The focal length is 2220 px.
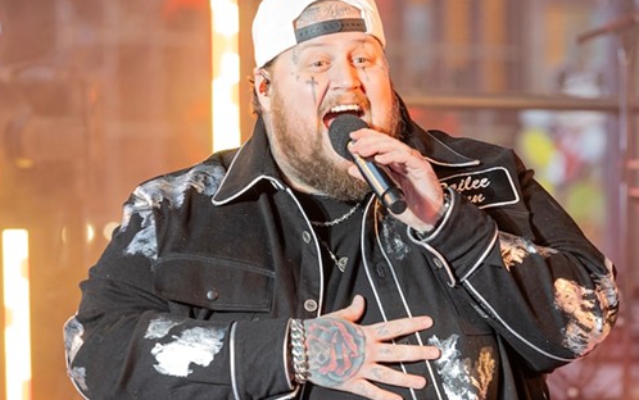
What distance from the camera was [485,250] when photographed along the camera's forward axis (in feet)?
10.8

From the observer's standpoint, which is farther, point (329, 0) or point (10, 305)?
point (10, 305)

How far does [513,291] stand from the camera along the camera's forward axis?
10.9 ft

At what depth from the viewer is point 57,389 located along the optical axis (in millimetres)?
6639

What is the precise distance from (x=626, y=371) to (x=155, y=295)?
439 centimetres

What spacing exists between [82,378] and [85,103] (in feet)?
11.3

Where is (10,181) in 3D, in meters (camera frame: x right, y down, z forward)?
(-0.92, -0.06, 6.65)

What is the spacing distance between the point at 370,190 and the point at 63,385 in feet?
10.2

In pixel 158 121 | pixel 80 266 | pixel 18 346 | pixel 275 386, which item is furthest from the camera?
pixel 158 121

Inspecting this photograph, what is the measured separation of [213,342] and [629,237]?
5195 millimetres

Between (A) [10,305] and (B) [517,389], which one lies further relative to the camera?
(A) [10,305]

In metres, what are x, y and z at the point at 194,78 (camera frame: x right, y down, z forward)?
(-1.53, -1.48, 27.17)

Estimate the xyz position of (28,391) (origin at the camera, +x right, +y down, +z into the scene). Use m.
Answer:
(-0.75, 0.49, 5.72)

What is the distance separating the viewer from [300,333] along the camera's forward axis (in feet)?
10.8

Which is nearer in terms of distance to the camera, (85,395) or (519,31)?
(85,395)

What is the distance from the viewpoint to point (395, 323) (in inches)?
134

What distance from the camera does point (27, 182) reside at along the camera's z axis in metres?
6.71

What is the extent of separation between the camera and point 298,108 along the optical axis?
3770mm

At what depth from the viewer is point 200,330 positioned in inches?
131

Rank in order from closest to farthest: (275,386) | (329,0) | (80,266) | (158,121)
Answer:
(275,386)
(329,0)
(80,266)
(158,121)

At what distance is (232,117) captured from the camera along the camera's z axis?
5690 mm

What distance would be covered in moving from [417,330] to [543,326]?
0.65 ft

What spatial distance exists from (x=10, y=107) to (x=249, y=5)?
3.38 ft
